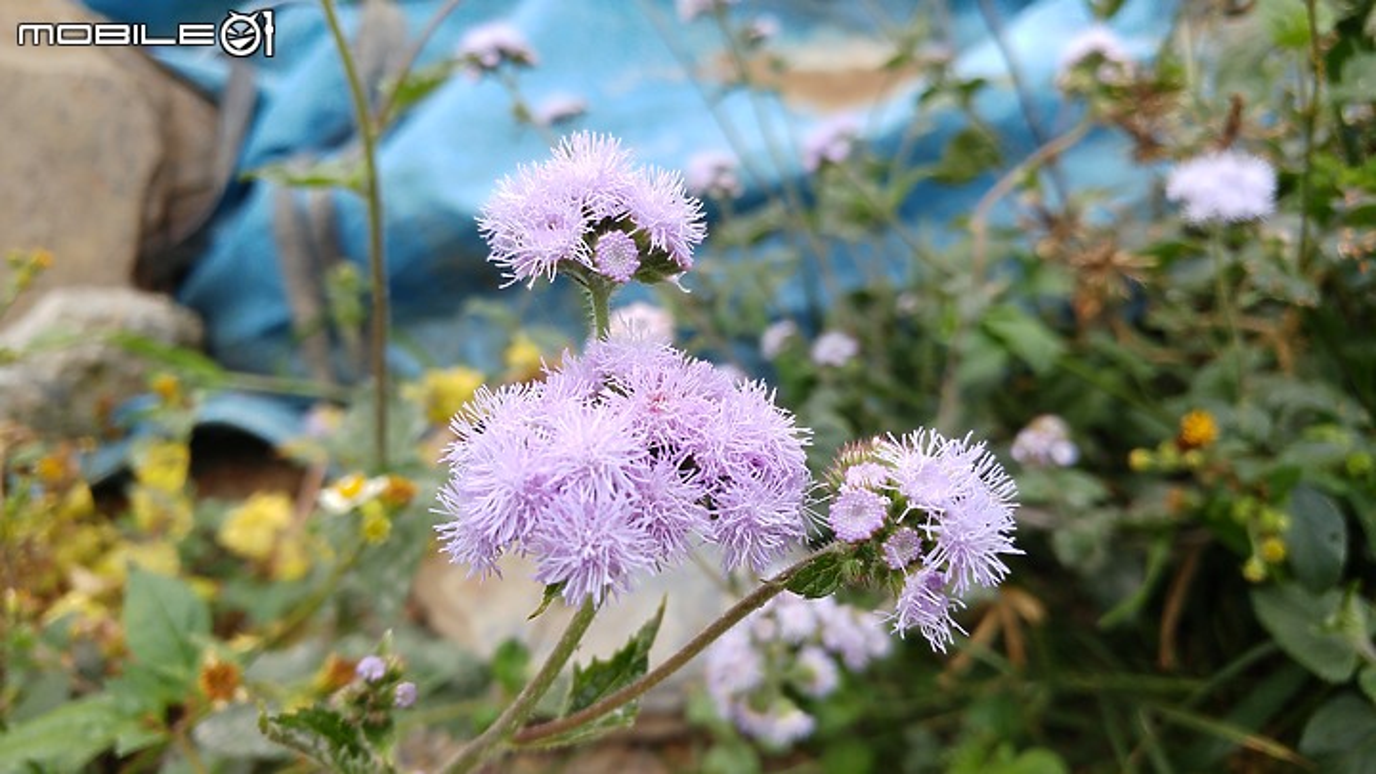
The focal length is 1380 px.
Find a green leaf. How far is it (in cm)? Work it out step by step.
Pixel: (314, 174)
Edges: (243, 174), (362, 174)
Size in pixels = 362 - 243 = 119 px
True size ≈ 2.0 cm
Depth = focal length · true size / size in pixels = 1380 · 2.0 / 119 = 23.2 cm
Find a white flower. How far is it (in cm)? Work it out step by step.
Pixel: (1224, 188)
Edges: (1166, 188), (1275, 186)
Size in pixels = √((1275 - 1166)² + (188 - 186)²) = 109 px
True size ≈ 2.0 cm
Depth = focal length · true size / size in pixels = 1380 · 2.0 / 109 = 25.3 cm
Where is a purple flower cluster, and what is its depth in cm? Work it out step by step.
Pixel: (623, 469)
Edges: (440, 492), (803, 457)
Size in pixels = √((803 - 440)² + (492 - 457)²) = 365 px
True size ≈ 3.9 cm
Depth = focal length · true size / size in pixels = 1380 · 3.9 / 365 = 14.7 cm
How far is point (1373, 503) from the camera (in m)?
0.232
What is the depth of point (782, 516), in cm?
14.9
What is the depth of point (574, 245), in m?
0.158
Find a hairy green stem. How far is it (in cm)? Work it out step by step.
Pixel: (677, 658)
Edges: (516, 742), (841, 547)
Size in pixels = √((841 - 516)² + (742 - 547)²) = 379 px
True size ≈ 4.3 cm
Depth = focal length · true size / size in pixels = 1380 · 4.3 / 379 = 15.7 cm
